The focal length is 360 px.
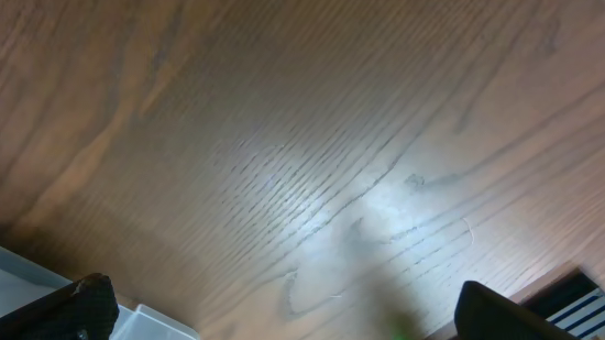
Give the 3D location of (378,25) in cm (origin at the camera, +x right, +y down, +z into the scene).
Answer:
(4.9, -9.2, 23.3)

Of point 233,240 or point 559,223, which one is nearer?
point 233,240

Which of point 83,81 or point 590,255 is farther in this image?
point 590,255

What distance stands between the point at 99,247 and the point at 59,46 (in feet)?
0.504

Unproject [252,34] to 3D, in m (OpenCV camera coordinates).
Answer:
(-0.032, -0.086, 0.226)

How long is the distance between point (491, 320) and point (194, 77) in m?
0.211

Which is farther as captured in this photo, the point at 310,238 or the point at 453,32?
the point at 310,238

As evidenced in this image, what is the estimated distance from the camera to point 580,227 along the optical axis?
1.061 feet

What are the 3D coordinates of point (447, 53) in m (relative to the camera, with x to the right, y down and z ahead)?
(0.096, -0.078, 0.246)

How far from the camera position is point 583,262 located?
0.342m

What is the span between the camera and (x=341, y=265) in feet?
1.023

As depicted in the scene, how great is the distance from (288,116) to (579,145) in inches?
8.97

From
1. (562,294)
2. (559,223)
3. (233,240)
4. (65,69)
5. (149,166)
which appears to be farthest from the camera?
(562,294)

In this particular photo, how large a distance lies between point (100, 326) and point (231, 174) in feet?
0.597

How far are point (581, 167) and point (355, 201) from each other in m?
0.183

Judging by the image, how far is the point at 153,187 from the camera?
0.856ft

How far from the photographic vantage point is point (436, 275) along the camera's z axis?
0.329 meters

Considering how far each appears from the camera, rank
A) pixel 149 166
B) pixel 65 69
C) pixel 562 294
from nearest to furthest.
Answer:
pixel 65 69 → pixel 149 166 → pixel 562 294

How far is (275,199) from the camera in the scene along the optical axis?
0.277 metres

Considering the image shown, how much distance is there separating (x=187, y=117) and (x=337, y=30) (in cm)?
11.5

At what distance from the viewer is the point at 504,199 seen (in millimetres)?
302

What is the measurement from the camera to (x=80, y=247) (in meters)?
0.275

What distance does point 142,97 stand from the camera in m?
0.233
